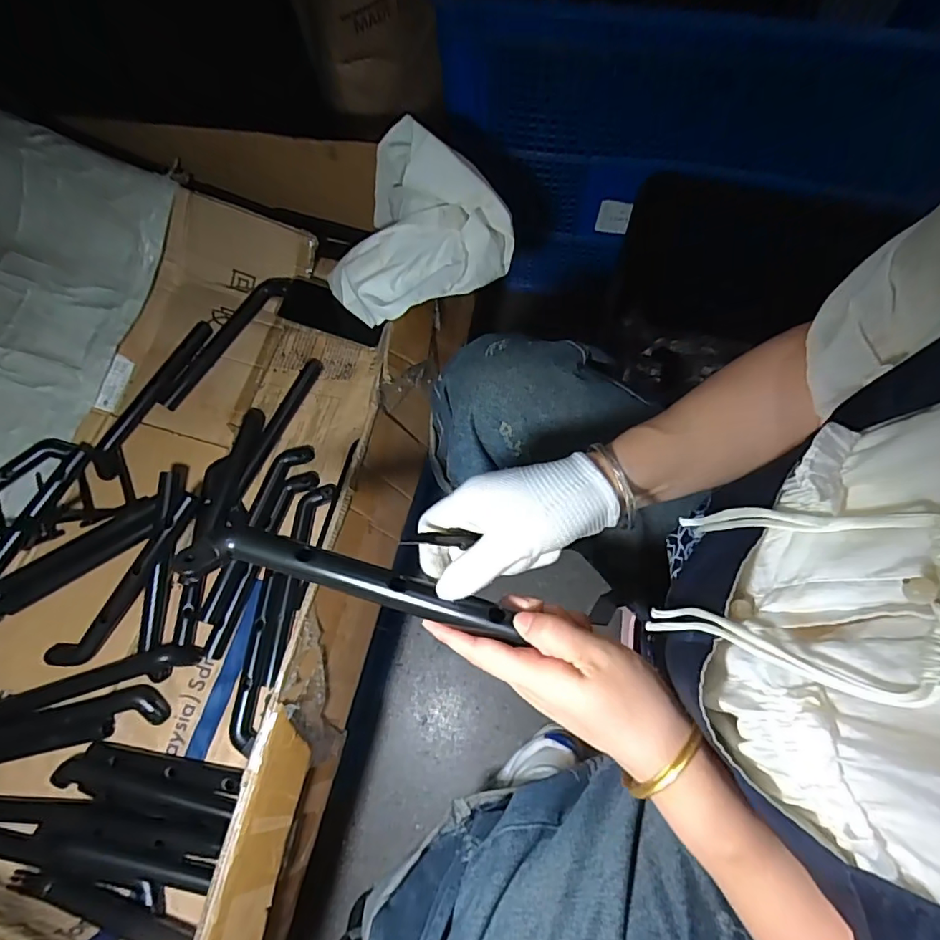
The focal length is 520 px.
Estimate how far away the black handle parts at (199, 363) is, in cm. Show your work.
Edges: (277, 277), (96, 473)
Physical span ~ 37.2 cm
Span in the image = sqrt((277 - 96)**2 + (473 - 277)**2) = 267 px
Depth = focal length * physical span / span in the image = 520 * 37.2 / 267 = 72.4 cm
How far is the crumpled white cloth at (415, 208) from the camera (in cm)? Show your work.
Edges: (476, 167), (359, 319)
Physical span ~ 23.9 cm
Span in the image = sqrt((476 - 359)**2 + (319 - 167)**2) = 192 px
Depth = focal length * physical span / span in the image = 520 * 23.9 / 192 = 64.7 cm
